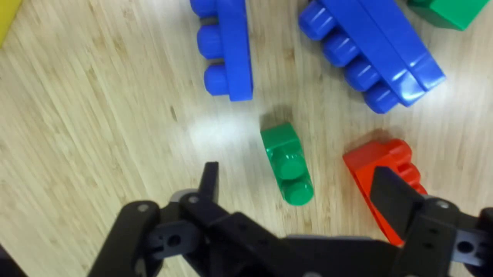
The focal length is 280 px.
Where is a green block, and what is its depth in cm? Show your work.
Pixel: (279, 137)
Endpoints: (276, 126), (302, 205)
Size in pixels = √((302 − 276)² + (205 − 126)²) = 83 px
True size ≈ 7.6 cm
Distance = focal length × true size / size in pixels = 280 × 7.6 / 83 = 25.6 cm
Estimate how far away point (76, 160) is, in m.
0.28
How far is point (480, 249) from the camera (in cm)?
11.2
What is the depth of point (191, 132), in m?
0.28
